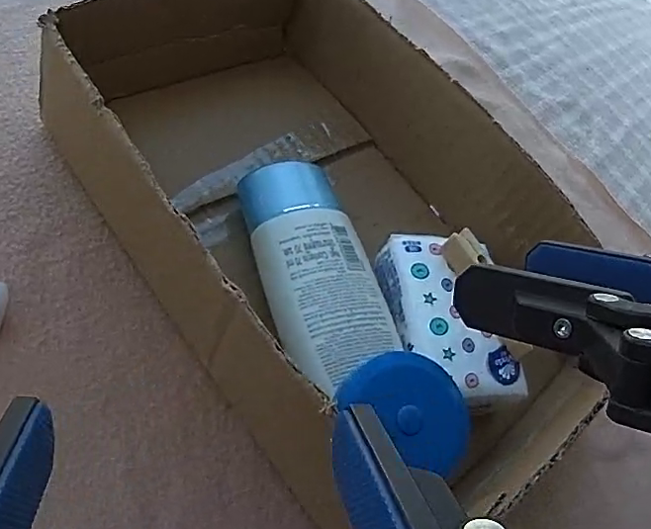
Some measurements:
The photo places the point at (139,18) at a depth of 0.263 m.
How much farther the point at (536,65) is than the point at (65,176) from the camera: 0.248 m.
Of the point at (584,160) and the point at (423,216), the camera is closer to the point at (423,216).
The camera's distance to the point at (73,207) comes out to 0.252 m.
